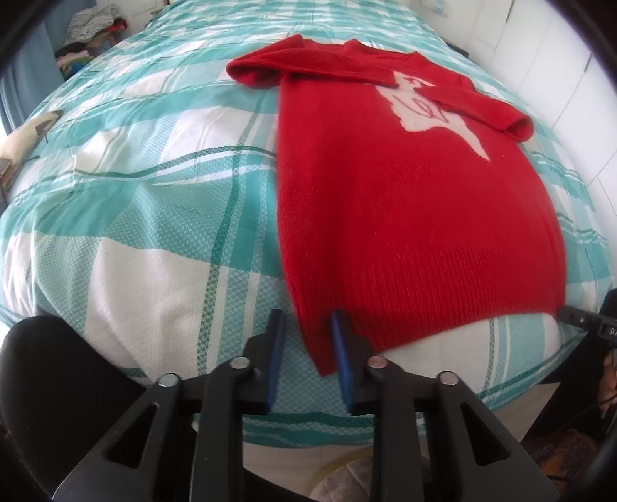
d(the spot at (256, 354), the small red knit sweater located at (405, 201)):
0.125 m
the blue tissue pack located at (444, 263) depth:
not in this picture
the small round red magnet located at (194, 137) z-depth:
not visible
